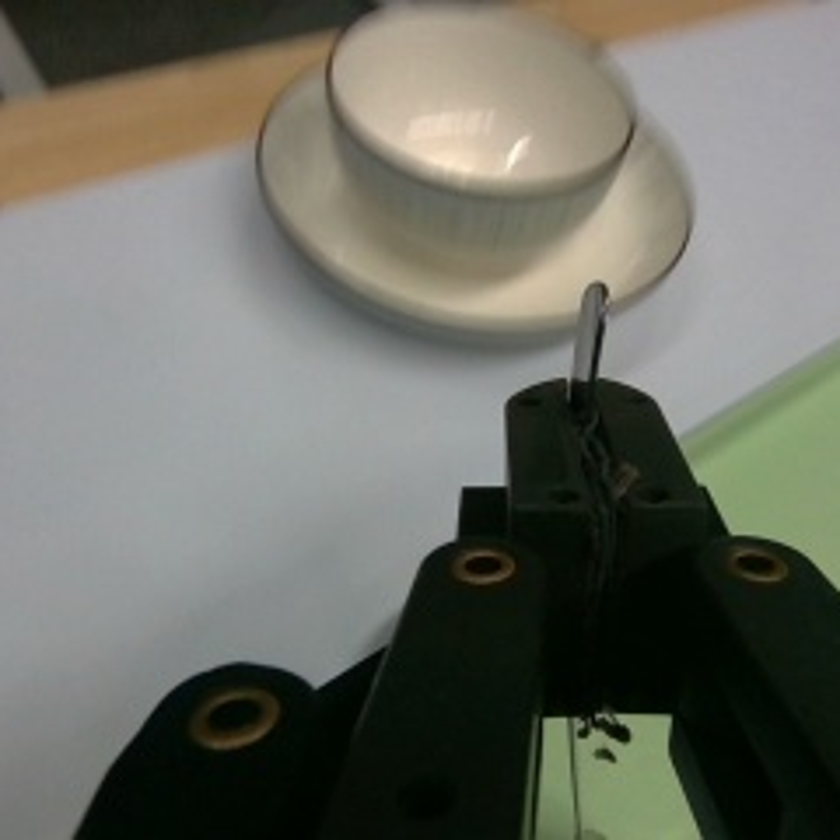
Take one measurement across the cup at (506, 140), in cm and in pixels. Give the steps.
Actual size: about 10.6 cm
Opposite edges: (337, 140), (628, 140)
Size in the image = 628 - 337 = 291 px
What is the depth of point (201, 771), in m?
0.05
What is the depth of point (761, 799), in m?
0.07
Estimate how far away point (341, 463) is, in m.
0.26
